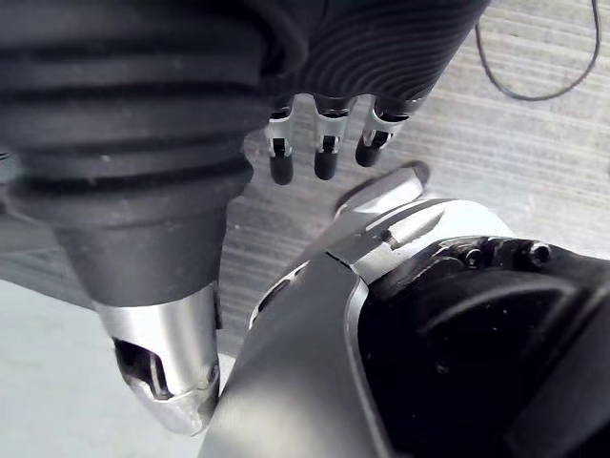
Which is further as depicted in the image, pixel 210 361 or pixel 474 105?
pixel 474 105

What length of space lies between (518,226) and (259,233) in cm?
49.9

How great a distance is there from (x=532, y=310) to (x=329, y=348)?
0.170 ft

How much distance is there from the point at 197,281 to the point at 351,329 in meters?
0.036

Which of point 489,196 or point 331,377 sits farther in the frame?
point 489,196

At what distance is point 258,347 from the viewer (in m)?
0.087

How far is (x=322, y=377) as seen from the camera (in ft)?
0.205

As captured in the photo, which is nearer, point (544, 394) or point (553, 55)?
point (544, 394)

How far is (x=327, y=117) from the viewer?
15.2 centimetres

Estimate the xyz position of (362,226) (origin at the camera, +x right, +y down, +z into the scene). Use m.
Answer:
(0.029, -0.006, 0.126)

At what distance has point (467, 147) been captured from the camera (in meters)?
0.533

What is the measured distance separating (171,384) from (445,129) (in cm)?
60.6

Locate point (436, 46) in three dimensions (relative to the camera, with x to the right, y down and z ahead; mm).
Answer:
(34, -47, 70)

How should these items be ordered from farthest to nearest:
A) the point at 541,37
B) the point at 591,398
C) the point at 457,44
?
1. the point at 541,37
2. the point at 457,44
3. the point at 591,398

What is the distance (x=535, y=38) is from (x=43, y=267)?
1.156 metres

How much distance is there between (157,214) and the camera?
50mm

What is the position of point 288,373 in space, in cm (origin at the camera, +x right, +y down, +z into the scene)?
(-0.2, 3.2, 7.0)

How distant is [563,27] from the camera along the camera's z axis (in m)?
0.484

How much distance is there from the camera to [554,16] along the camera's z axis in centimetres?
48.5

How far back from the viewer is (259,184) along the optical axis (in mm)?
612

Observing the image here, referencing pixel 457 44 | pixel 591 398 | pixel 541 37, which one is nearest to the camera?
pixel 591 398

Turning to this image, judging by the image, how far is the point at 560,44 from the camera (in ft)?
1.601
